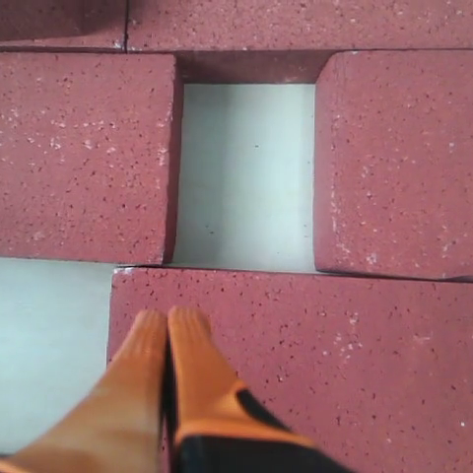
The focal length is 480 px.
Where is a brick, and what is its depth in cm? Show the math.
Location: (36, 155)
Edge pixels: (17, 257), (20, 54)
Apparent span = √((20 - 17)² + (257 - 54)²) = 203 px
Real span ≈ 11.6 cm
Distance = focal length × real span / apparent span = 480 × 11.6 / 203 = 27.4 cm
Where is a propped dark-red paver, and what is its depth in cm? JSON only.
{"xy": [371, 365], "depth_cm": 24.1}
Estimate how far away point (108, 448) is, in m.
0.06
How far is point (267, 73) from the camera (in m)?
0.29
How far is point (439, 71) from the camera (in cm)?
25.1
